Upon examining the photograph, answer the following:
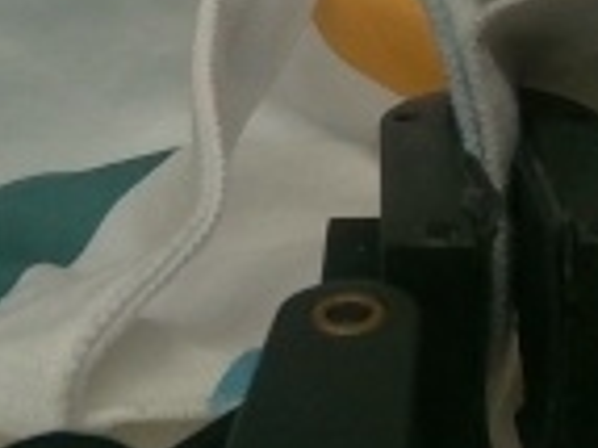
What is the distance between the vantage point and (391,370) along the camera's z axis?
0.07 metres

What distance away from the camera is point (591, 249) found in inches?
2.92

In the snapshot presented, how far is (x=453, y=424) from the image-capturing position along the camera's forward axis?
83 mm

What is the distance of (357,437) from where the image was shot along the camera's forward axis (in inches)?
2.39

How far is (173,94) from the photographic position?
0.771 ft

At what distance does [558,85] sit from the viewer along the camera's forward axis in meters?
0.12

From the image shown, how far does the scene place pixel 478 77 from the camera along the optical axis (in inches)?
3.67
